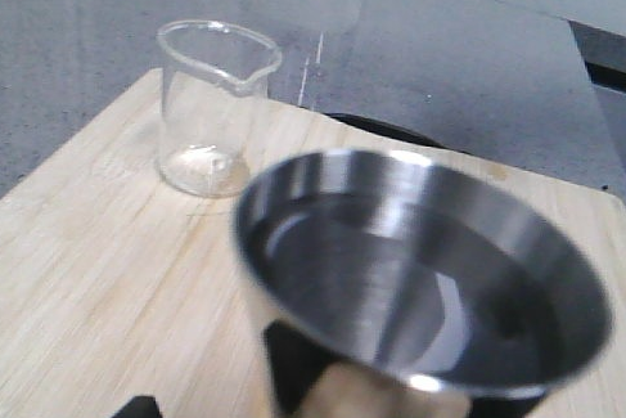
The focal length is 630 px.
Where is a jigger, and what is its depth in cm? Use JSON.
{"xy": [420, 308], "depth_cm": 9.5}
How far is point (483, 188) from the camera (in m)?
0.10
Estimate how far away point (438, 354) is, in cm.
9.1
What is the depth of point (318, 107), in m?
0.42
